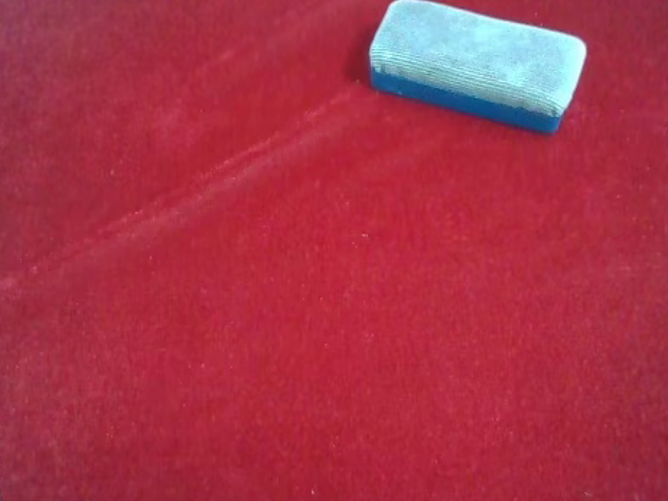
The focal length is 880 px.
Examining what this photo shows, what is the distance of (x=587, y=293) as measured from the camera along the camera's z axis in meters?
0.428

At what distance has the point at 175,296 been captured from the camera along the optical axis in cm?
42.5

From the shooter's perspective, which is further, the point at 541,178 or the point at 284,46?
the point at 284,46

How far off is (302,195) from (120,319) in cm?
11.3

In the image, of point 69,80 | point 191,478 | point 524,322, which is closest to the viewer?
point 191,478

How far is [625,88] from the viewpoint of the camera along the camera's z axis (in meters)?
0.506

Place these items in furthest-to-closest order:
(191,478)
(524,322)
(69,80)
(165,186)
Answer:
(69,80) → (165,186) → (524,322) → (191,478)

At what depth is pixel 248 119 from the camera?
19.30 inches

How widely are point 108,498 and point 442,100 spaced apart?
0.272 metres

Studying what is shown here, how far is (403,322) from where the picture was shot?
41.8 centimetres

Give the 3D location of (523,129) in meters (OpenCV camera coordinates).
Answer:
(0.104, -0.067, 0.488)

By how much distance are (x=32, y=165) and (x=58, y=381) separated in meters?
0.132

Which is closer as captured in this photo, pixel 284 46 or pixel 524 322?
pixel 524 322

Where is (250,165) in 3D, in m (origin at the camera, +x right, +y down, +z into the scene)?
(-0.045, -0.046, 0.471)

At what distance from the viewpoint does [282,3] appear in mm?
545

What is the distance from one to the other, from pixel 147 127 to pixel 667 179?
28.0cm

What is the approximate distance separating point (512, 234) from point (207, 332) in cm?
16.1

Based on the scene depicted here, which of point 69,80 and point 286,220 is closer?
point 286,220

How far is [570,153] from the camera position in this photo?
47.8 cm

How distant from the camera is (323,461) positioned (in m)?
0.378

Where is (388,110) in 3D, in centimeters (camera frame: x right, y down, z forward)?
(3.1, -7.9, 49.6)

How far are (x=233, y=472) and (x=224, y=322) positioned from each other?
0.243 feet

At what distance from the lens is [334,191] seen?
0.462 meters
